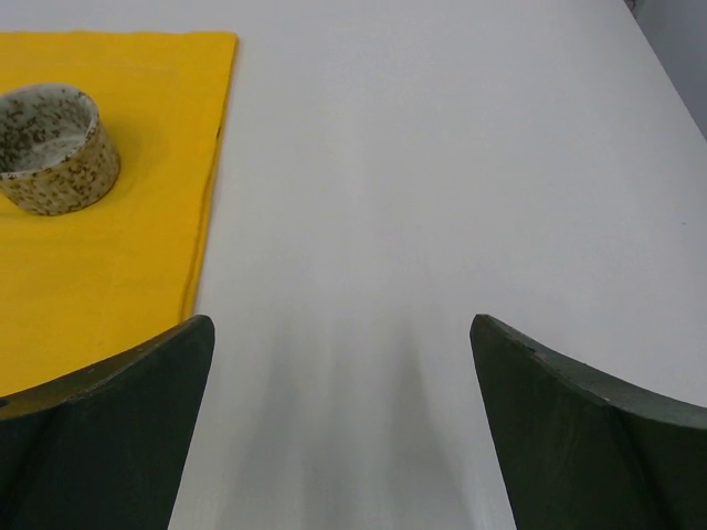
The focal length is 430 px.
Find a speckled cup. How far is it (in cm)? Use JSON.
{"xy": [60, 160], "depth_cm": 22.0}
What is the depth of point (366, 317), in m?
0.22
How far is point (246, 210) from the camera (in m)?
0.25
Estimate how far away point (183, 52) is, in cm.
32.4
